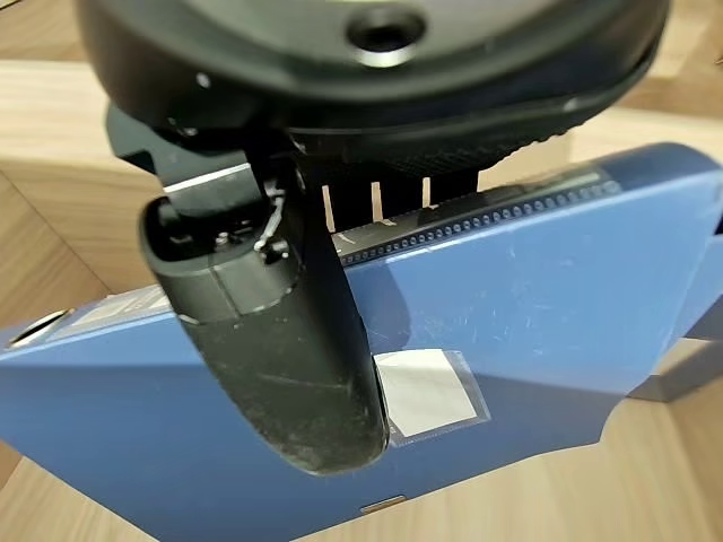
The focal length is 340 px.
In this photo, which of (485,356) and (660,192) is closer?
(660,192)

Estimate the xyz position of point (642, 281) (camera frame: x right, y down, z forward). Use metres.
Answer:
(0.083, 0.000, 0.100)

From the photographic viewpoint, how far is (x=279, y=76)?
44 mm

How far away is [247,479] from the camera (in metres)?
0.161

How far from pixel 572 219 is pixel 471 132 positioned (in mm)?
49

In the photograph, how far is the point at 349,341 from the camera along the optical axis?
73 millimetres

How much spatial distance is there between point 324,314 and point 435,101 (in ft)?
0.131

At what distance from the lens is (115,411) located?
0.123 m

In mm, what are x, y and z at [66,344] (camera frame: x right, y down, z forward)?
(-97, 21, 112)

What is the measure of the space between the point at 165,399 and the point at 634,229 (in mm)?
152

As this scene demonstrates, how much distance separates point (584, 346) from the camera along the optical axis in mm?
121

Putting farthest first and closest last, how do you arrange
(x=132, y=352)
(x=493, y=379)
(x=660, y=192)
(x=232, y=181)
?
(x=493, y=379), (x=132, y=352), (x=660, y=192), (x=232, y=181)

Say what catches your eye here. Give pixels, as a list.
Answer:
- blue folder (531,326)

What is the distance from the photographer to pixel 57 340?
0.378 feet

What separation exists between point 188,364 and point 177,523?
13.5 cm

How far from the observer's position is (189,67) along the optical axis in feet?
0.142

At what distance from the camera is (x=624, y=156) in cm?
9.2

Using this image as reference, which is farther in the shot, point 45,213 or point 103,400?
point 45,213
